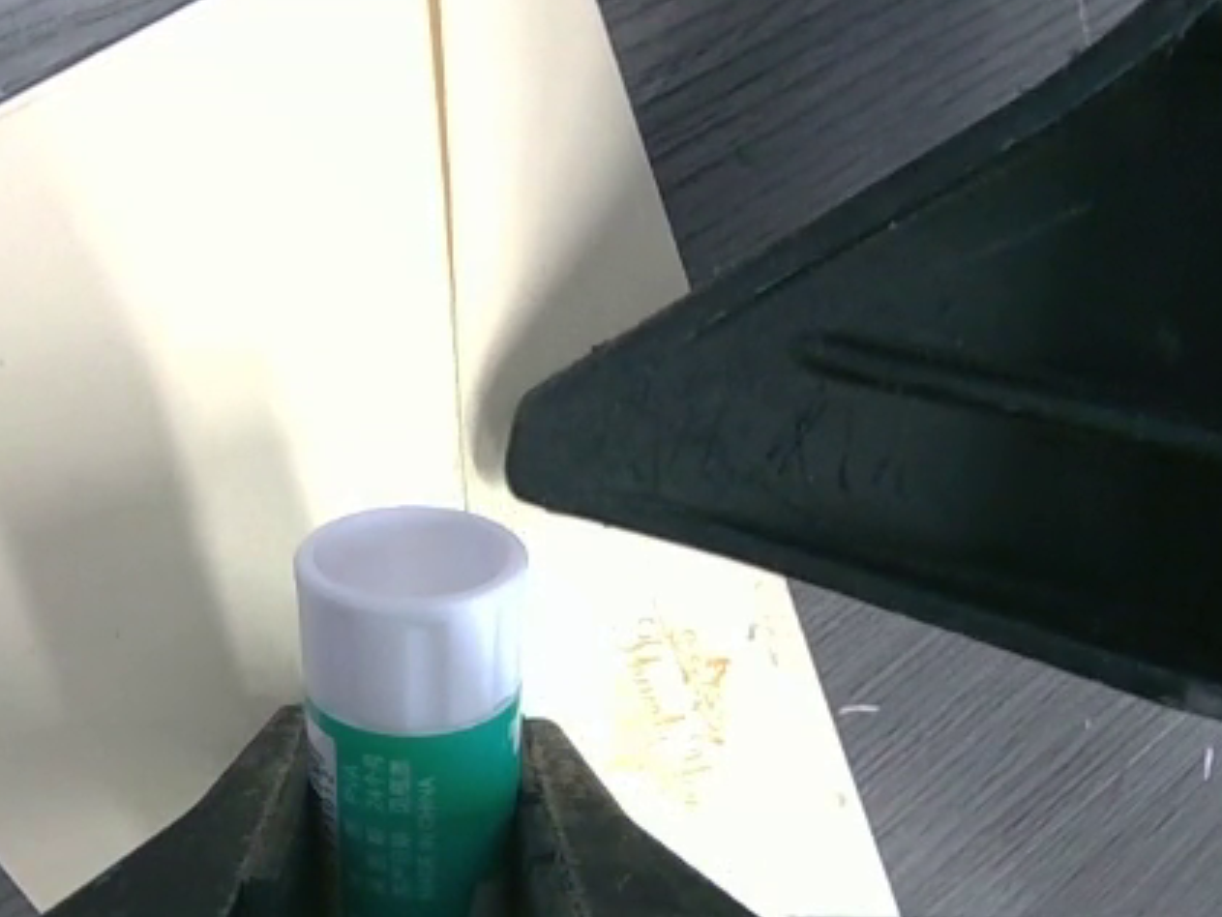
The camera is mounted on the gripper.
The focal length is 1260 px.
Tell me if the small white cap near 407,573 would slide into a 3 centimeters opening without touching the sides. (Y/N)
Y.
